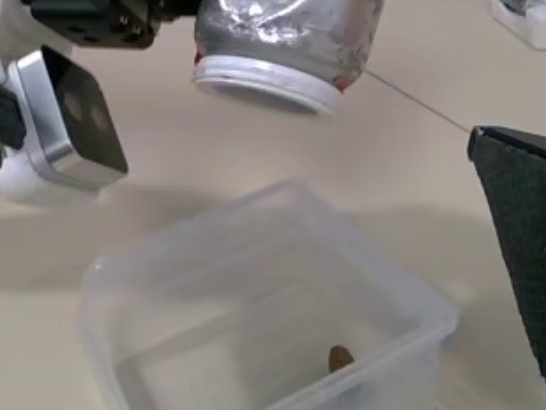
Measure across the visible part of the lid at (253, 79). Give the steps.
Real size ~ 3.8 cm
Opposite edges: (197, 65), (338, 100)
Size in pixels = sqrt((338 - 197)**2 + (100 - 65)**2) = 145 px
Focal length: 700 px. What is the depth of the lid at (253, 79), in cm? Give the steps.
Distance from the camera = focal length * real size / size in pixels = 700 * 3.8 / 145 = 18.3 cm
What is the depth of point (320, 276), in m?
0.297
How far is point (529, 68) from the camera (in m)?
0.433
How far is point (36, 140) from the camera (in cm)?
19.2
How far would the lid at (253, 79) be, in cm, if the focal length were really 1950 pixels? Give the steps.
Distance from the camera = focal length * real size / size in pixels = 1950 * 3.8 / 145 = 51.1 cm
